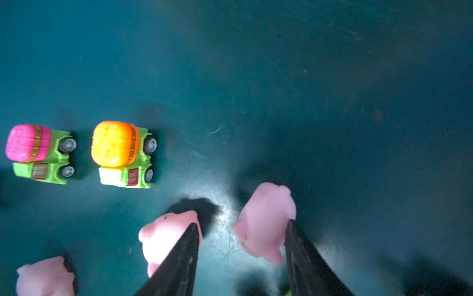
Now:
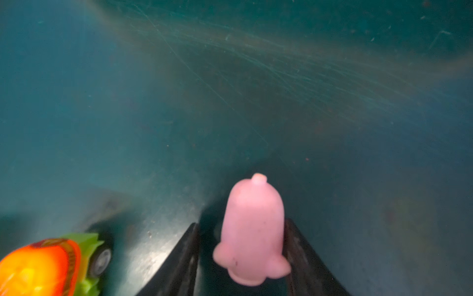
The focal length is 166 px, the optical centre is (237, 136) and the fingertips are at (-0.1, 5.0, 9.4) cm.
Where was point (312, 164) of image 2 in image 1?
[308, 74]
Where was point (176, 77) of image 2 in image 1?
[195, 9]
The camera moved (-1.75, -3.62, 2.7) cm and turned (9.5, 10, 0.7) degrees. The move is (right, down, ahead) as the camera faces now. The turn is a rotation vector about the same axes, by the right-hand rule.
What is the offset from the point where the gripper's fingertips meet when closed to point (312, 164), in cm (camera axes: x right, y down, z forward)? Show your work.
In image 1: (308, 74)
Lens distortion: small, but non-square pixels can throw off triangulation
Depth by eye ≈ 10.1 cm
Right of the camera = (x - centre x) * depth / focal length = (312 - 237) * 10.1 / 166 = 4.6 cm
Down from the camera = (y - centre y) * depth / focal length = (164 - 136) * 10.1 / 166 = 1.7 cm
From the fingertips = (right, down, depth) - fingertips = (4.6, 1.7, 10.1) - (-0.1, 5.0, 9.4) = (4.7, -3.3, 0.7) cm
Between the fingers? no
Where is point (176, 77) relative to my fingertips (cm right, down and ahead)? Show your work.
In image 1: (195, 9)
Lens distortion: small, but non-square pixels can throw off triangulation
Depth by eye ≈ 11.6 cm
Right of the camera ≈ -4.3 cm
Down from the camera ≈ -3.8 cm
From the fingertips = (right, down, depth) - fingertips = (-4.3, -3.8, 11.6) - (-0.1, 5.0, 9.4) = (-4.2, -8.8, 2.2) cm
Between the fingers? no
